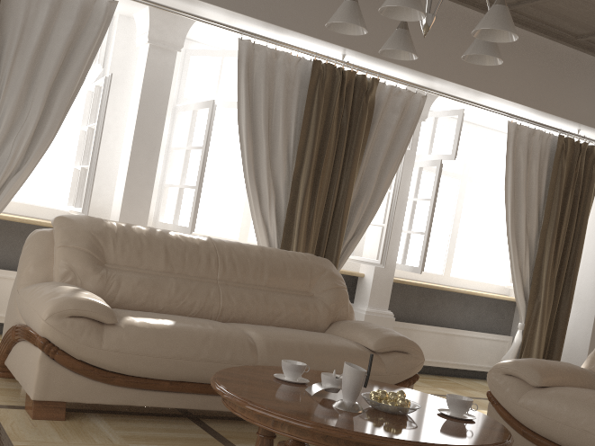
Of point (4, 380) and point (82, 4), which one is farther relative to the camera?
point (82, 4)

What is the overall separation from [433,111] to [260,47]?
90.5 inches

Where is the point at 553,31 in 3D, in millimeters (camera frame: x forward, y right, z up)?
(6206, 1942, 1459)

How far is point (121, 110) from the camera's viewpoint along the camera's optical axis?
18.4ft

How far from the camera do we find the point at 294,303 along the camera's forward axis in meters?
4.58

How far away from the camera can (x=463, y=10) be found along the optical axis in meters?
5.90

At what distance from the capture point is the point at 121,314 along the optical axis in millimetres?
3731

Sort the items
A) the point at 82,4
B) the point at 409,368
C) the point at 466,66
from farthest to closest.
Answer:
the point at 466,66 > the point at 82,4 > the point at 409,368

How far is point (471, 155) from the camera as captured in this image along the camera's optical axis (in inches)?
289

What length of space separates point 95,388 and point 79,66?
6.85ft

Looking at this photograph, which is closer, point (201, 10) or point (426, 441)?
point (426, 441)

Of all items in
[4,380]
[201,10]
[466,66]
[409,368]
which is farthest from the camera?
[466,66]

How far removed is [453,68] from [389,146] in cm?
73

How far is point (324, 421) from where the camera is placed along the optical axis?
2589mm

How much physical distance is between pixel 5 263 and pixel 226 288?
1796 mm

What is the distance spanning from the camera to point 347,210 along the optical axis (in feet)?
18.4

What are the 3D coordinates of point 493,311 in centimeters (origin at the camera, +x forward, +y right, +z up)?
(747, 183, -83)

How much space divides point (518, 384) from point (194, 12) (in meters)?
3.02

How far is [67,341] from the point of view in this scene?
3.40m

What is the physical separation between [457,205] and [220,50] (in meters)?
2.75

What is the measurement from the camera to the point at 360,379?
2.85m

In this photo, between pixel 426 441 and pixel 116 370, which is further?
pixel 116 370

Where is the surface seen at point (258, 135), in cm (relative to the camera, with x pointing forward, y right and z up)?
(537, -26, 59)
